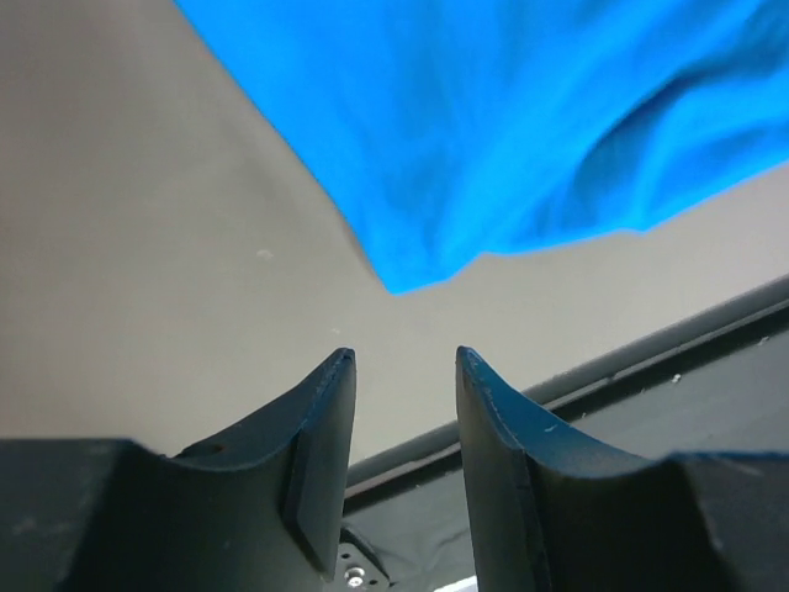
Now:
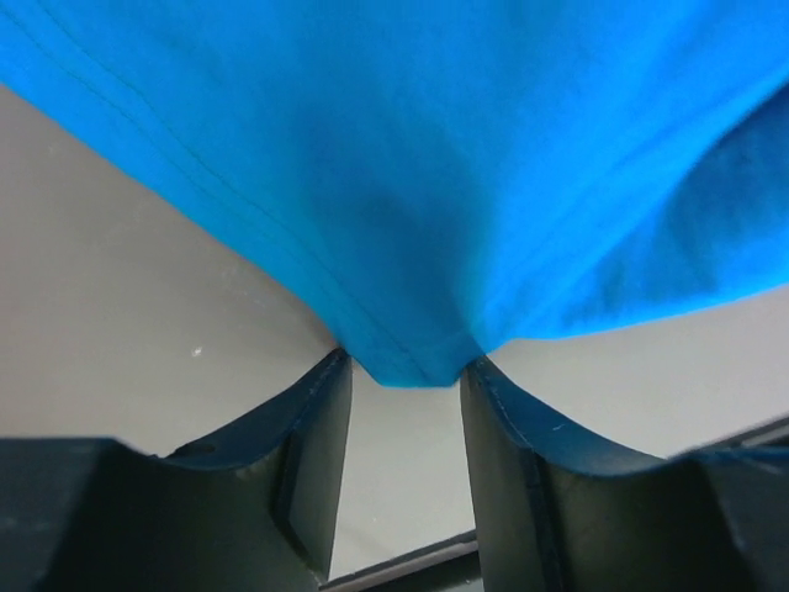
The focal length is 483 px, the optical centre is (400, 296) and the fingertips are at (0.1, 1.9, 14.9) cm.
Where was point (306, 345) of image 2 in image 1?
[343, 255]
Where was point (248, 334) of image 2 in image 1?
[304, 243]
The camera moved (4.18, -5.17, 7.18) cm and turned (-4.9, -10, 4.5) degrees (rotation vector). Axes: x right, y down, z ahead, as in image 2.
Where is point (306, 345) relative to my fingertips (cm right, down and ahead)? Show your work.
Match in image 1: (343, 255)
Lens distortion: small
Corrected for the turn = (343, 255) rotated by (4.9, 10, -4.5) degrees = (423, 215)
Parallax in y = 215 - 345 = -130 px
Pixels from centre = 215 - 296 = -81 px
Depth = (focal length * move down - pixels from centre * move ahead) / parallax = (483 * (-5.17) - (-81) * 7.18) / (-130) = (-2497.11 - (-581.58)) / (-130) = -1915.53 / (-130) = 14.7 cm
Right of the camera = (x - centre x) * depth / focal length = (306 - 400) * 14.7 / 483 = -2.9 cm
Down from the camera = (y - centre y) * depth / focal length = (345 - 296) * 14.7 / 483 = 1.5 cm
From the fingertips = (right, down, depth) - fingertips = (-2.9, 1.5, 14.7) - (0.1, 1.9, 14.9) = (-3.0, -0.4, -0.2) cm
Would closing now pinch that exact spot? maybe
